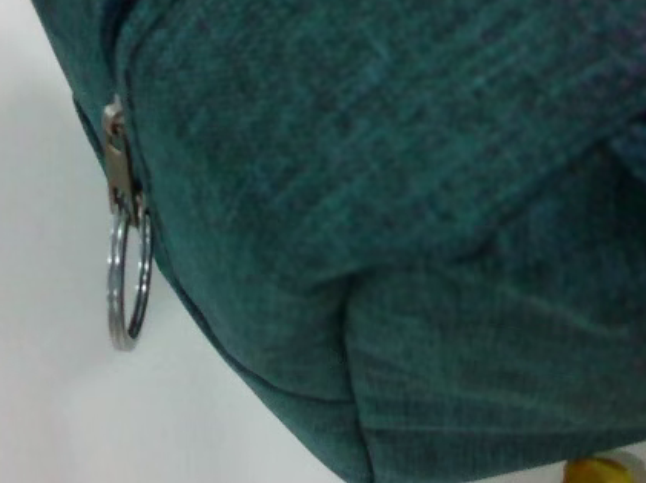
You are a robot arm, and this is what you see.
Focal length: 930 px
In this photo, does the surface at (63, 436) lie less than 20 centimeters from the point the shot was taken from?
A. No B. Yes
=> A.
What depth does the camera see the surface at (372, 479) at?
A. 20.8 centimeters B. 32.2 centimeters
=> A.
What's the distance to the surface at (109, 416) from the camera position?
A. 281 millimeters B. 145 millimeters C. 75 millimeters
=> A.
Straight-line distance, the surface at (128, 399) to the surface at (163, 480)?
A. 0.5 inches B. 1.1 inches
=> B.
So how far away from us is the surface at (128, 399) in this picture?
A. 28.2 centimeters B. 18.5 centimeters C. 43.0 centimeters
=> A.
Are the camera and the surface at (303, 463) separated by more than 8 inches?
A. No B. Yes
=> B.
